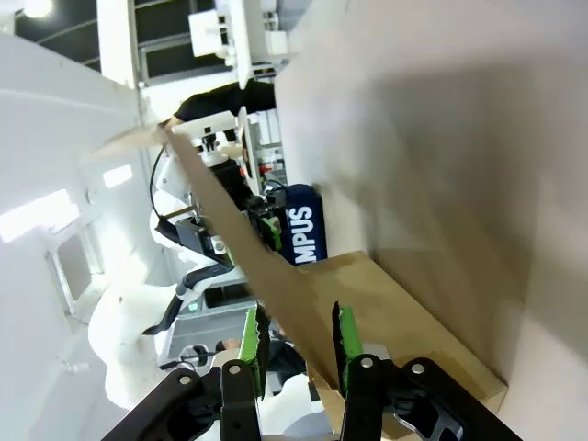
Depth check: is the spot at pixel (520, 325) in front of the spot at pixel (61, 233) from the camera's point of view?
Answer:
Yes.
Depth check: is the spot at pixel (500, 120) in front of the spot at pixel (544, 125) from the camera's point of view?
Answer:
No.
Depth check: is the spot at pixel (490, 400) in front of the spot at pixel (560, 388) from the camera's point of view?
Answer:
No.
